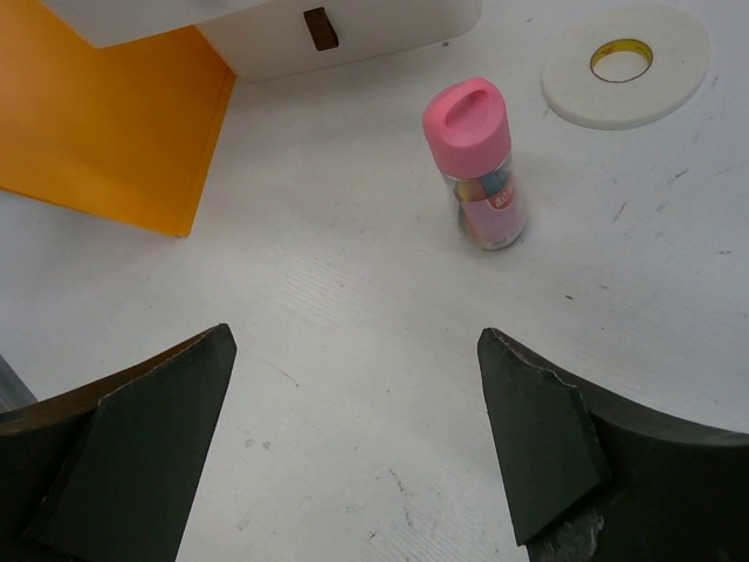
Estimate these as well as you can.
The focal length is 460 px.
Operator: Suppose a fan blew on the white tape roll from the side that faces away from the centre of the picture. Which way would it get pushed, left or right?
Robot: left
Operator: Imagine wiping the image blank with a sideways stroke beginning at the right border. Does the white tape roll vanish ahead of the centre point?
Robot: yes
